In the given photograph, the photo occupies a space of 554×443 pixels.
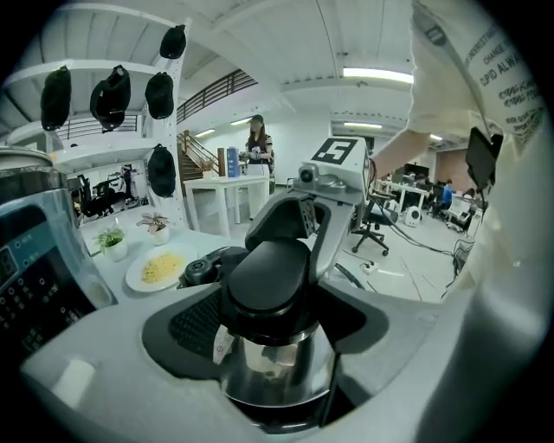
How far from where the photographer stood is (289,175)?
4141mm

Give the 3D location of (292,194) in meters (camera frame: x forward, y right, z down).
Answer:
(0.174, 0.025, -0.034)

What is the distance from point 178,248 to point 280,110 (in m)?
4.91

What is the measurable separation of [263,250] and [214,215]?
189.5cm

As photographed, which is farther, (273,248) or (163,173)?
(163,173)

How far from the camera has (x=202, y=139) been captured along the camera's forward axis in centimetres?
465.8

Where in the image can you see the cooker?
(39,252)

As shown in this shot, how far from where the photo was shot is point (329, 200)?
0.480 ft

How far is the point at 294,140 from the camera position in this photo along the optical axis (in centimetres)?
375.7

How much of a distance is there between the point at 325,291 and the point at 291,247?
51mm

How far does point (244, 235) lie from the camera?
1737 mm

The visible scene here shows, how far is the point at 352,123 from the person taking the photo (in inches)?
125.37

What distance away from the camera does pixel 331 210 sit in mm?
135

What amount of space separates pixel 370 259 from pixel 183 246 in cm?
158.6

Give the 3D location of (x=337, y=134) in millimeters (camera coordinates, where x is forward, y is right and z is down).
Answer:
(4203, 2435, -3261)

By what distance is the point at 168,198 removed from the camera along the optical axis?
597mm

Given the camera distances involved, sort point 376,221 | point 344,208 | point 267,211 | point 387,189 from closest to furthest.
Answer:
point 344,208
point 267,211
point 376,221
point 387,189

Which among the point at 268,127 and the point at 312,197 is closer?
the point at 312,197
